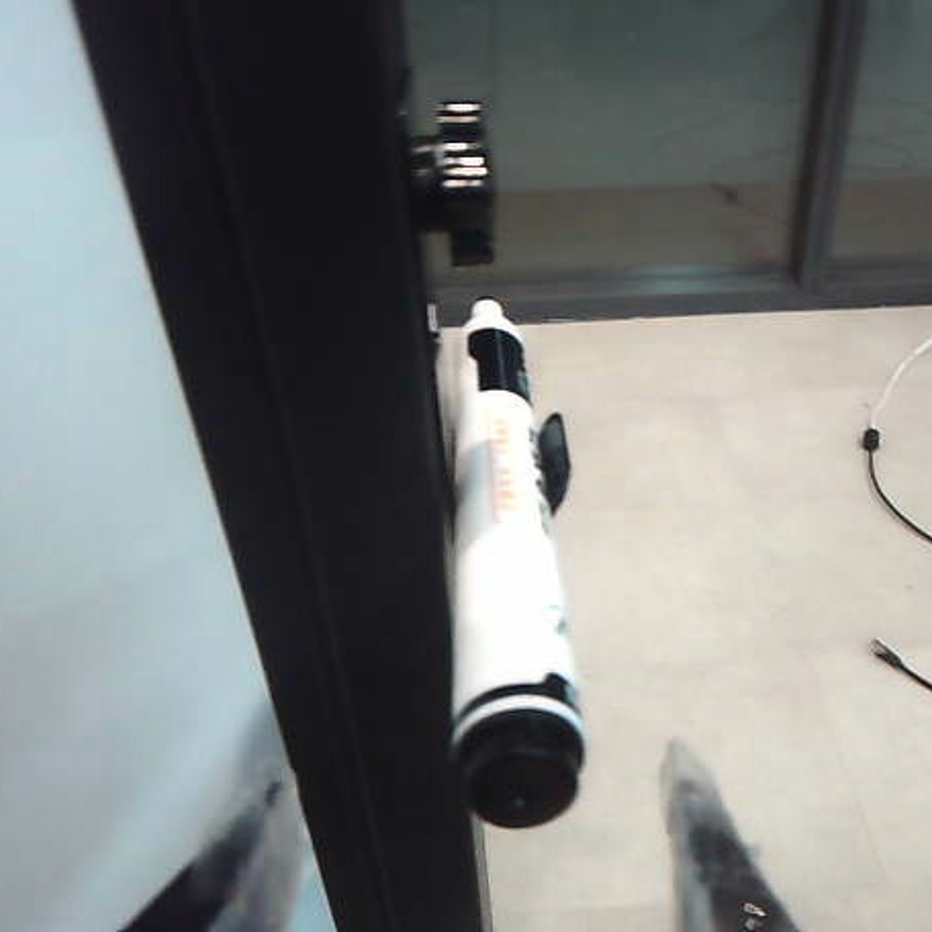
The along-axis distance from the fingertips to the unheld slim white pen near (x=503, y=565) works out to 4 cm.
